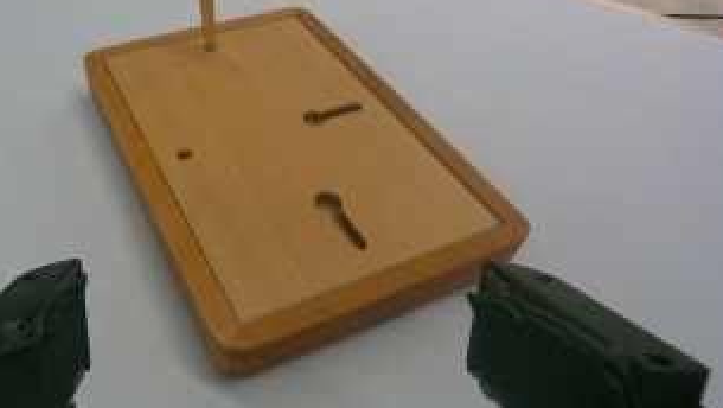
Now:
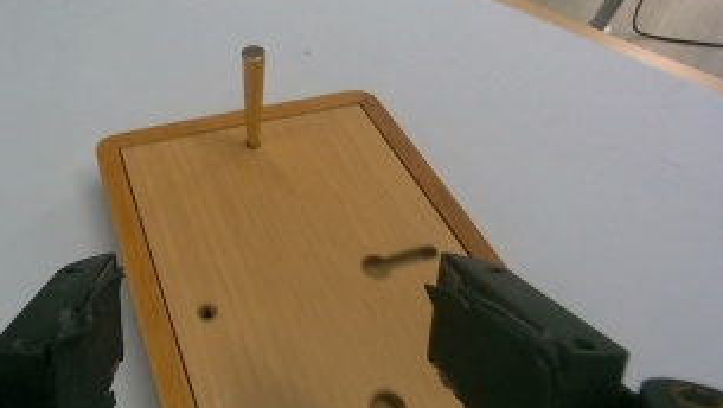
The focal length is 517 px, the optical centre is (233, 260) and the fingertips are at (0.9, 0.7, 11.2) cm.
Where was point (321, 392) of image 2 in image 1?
[276, 196]
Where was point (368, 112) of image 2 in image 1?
[303, 21]
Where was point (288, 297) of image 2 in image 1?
[246, 141]
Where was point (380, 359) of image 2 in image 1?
[320, 173]
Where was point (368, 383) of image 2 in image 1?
[313, 188]
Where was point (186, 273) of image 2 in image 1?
[165, 132]
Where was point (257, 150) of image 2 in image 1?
[214, 52]
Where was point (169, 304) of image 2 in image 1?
[154, 152]
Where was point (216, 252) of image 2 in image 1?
[188, 118]
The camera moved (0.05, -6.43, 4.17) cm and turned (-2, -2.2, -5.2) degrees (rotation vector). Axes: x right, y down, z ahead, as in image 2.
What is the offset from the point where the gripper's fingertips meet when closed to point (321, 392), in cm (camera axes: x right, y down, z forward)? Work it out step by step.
Match in image 1: (276, 196)
Lens distortion: small
Corrected for the turn = (276, 196) rotated by (2, 2.2, 5.2) degrees = (303, 182)
Disparity in y = 182 - 392 = -210 px
Pixels from centre = 182 - 260 = -78 px
Depth = (focal length · move down - pixels from centre · move ahead) / disparity = (517 · (-6.43) - (-78) · 4.17) / (-210) = (-3324.31 - (-325.26)) / (-210) = -2999.05 / (-210) = 14.3 cm
Right of the camera = (x - centre x) · depth / focal length = (321 - 233) · 14.3 / 517 = 2.4 cm
Down from the camera = (y - centre y) · depth / focal length = (392 - 260) · 14.3 / 517 = 3.7 cm
Offset = (right, down, depth) - fingertips = (2.4, 3.7, 14.3) - (0.9, 0.7, 11.2) = (1.5, 3.0, 3.1) cm
Between the fingers? no
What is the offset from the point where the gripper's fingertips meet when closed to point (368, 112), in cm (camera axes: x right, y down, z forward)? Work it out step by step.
Match in image 1: (303, 21)
Lens distortion: small
Corrected for the turn = (303, 21) rotated by (2, 2.2, 5.2) degrees = (347, 5)
Disparity in y = 5 - 112 = -107 px
Pixels from centre = 5 - 260 = -255 px
Depth = (focal length · move down - pixels from centre · move ahead) / disparity = (517 · (-6.43) - (-255) · 4.17) / (-107) = (-3324.31 - (-1063.35)) / (-107) = -2260.96 / (-107) = 21.1 cm
Right of the camera = (x - centre x) · depth / focal length = (368 - 233) · 21.1 / 517 = 5.5 cm
Down from the camera = (y - centre y) · depth / focal length = (112 - 260) · 21.1 / 517 = -6.0 cm
Offset = (right, down, depth) - fingertips = (5.5, -6.0, 21.1) - (0.9, 0.7, 11.2) = (4.6, -6.7, 9.9) cm
Between the fingers? no
